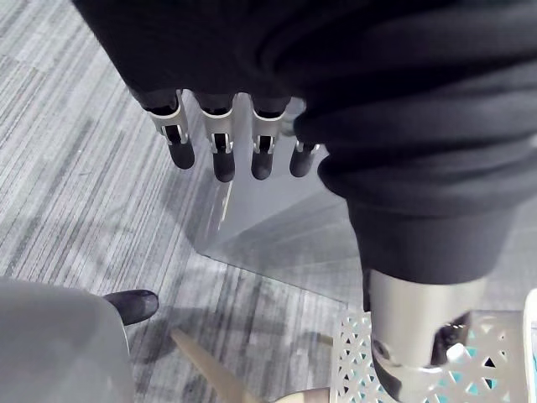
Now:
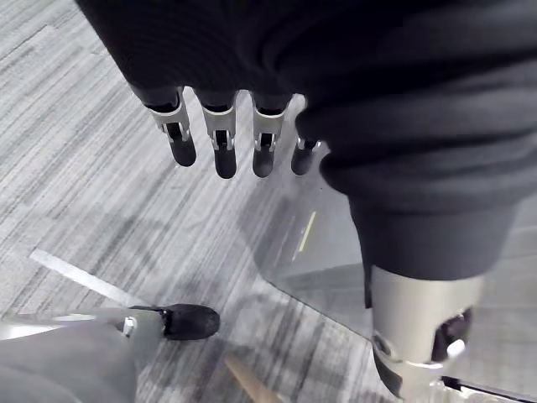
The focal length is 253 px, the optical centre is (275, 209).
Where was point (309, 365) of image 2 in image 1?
[252, 321]
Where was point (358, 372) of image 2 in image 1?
[296, 317]
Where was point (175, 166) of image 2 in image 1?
[79, 151]
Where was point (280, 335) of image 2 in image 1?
[222, 301]
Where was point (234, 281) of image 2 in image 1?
[168, 260]
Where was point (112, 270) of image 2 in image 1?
[28, 273]
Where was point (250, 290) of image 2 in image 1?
[186, 266]
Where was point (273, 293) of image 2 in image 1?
[210, 264]
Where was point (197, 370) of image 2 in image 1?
[142, 350]
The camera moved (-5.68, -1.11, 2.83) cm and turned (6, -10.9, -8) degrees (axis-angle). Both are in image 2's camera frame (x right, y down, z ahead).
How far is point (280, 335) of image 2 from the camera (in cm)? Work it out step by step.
In image 1: (222, 301)
Lens distortion: small
Without the rotation = (222, 301) rotated by (-6, 10.9, 8) degrees = (255, 324)
Shift in x = 255 − 280 = -25 px
Pixels from centre = 255 − 275 = -20 px
Depth = (focal length × move right − pixels from centre × move ahead) / shift = (253 × (-5.68) − (-20) × 2.83) / (-25) = (-1437.04 − (-56.6)) / (-25) = -1380.44 / (-25) = 55.2 cm
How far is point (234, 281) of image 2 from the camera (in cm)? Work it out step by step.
In image 1: (168, 260)
Lens distortion: small
Without the rotation = (168, 260) rotated by (-6, 10.9, 8) degrees = (212, 272)
Shift in x = 212 − 234 = -22 px
Pixels from centre = 212 − 275 = -63 px
Depth = (focal length × move right − pixels from centre × move ahead) / shift = (253 × (-5.68) − (-63) × 2.83) / (-22) = (-1437.04 − (-178.29)) / (-22) = -1258.75 / (-22) = 57.2 cm
